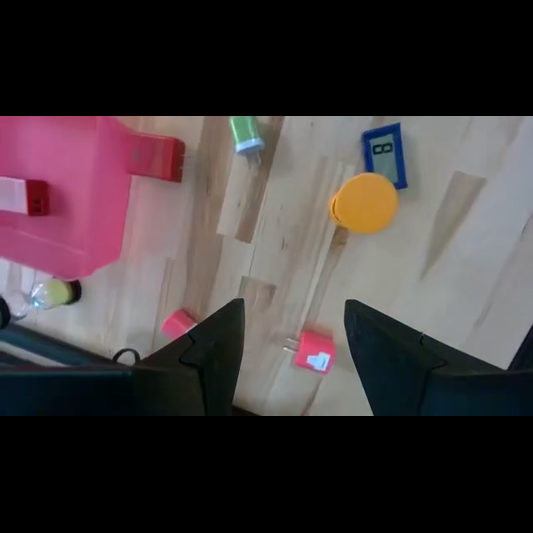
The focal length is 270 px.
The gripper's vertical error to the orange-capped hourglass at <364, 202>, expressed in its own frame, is 0.03 metres up.
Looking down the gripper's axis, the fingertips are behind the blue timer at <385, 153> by 0.19 metres.
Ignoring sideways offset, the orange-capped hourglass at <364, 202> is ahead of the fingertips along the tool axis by 0.11 metres.
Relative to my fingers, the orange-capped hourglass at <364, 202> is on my right.
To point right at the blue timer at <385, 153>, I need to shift 0.11 metres right and 0.07 metres up.
